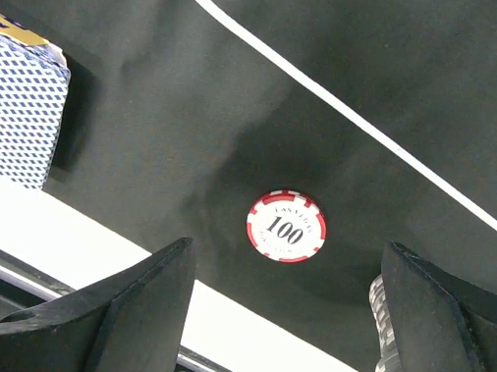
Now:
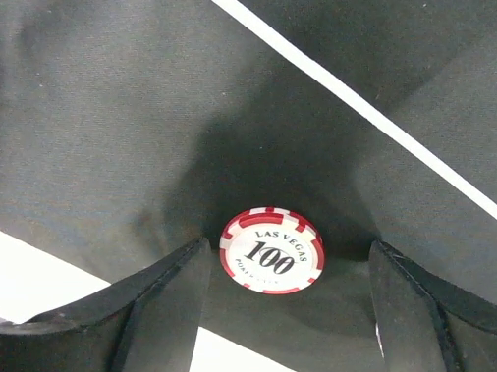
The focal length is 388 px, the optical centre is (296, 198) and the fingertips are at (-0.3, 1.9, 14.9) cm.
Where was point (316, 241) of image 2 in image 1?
[320, 215]
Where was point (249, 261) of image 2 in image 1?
[269, 232]
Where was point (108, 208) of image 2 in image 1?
[165, 193]
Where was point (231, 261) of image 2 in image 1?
[255, 233]
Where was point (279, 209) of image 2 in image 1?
[292, 191]
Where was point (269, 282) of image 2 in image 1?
[284, 251]
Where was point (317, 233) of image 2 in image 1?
[321, 209]
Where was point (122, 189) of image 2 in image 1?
[177, 178]
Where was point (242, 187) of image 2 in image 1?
[265, 176]
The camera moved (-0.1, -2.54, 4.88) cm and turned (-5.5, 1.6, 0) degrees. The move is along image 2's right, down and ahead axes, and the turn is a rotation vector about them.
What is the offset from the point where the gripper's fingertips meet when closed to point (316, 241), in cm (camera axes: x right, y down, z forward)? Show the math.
Same point in image 1: (320, 215)
Lens distortion: small
Corrected for the turn = (320, 215) rotated by (5.5, -1.6, 0) degrees = (309, 178)
Parallax in y = 178 - 241 = -63 px
Pixels from centre = 178 - 198 = -20 px
Depth = (focal length · move down - pixels from centre · move ahead) / parallax = (388 · (-2.54) - (-20) · 4.88) / (-63) = (-985.52 - (-97.6)) / (-63) = -887.92 / (-63) = 14.1 cm
Right of the camera = (x - centre x) · depth / focal length = (316 - 296) · 14.1 / 388 = 0.7 cm
Down from the camera = (y - centre y) · depth / focal length = (241 - 198) · 14.1 / 388 = 1.6 cm
From the fingertips = (right, down, depth) - fingertips = (0.7, 1.6, 14.1) - (-0.3, 1.9, 14.9) = (1.0, -0.3, -0.8) cm
Between the fingers? yes
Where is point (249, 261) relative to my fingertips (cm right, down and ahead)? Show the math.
Same point in image 1: (269, 232)
Lens distortion: small
Corrected for the turn = (269, 232) rotated by (5.5, -1.6, 0) degrees = (258, 195)
Parallax in y = 195 - 261 = -66 px
Pixels from centre = 195 - 198 = -3 px
Depth = (focal length · move down - pixels from centre · move ahead) / parallax = (388 · (-2.54) - (-3) · 4.88) / (-66) = (-985.52 - (-14.64)) / (-66) = -970.88 / (-66) = 14.7 cm
Right of the camera = (x - centre x) · depth / focal length = (249 - 296) · 14.7 / 388 = -1.8 cm
Down from the camera = (y - centre y) · depth / focal length = (261 - 198) · 14.7 / 388 = 2.4 cm
From the fingertips = (right, down, depth) - fingertips = (-1.8, 2.4, 14.7) - (-0.3, 1.9, 14.9) = (-1.5, 0.5, -0.2) cm
Between the fingers? yes
